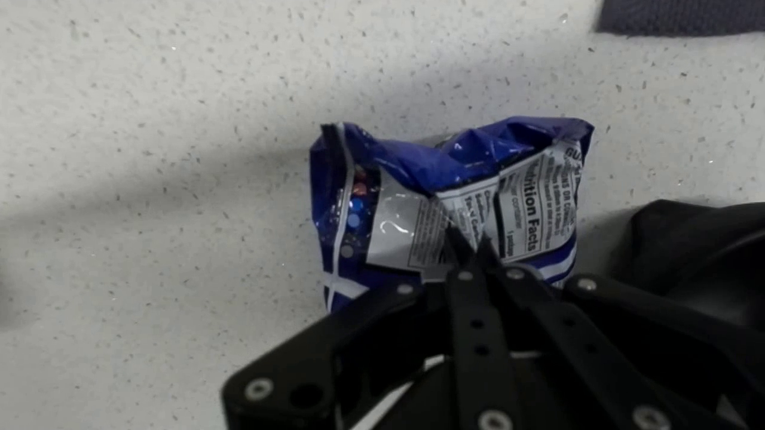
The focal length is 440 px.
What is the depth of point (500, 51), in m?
0.185
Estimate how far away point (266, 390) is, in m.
0.086
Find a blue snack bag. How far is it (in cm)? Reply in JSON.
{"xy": [398, 221], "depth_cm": 15.8}
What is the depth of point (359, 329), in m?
0.104
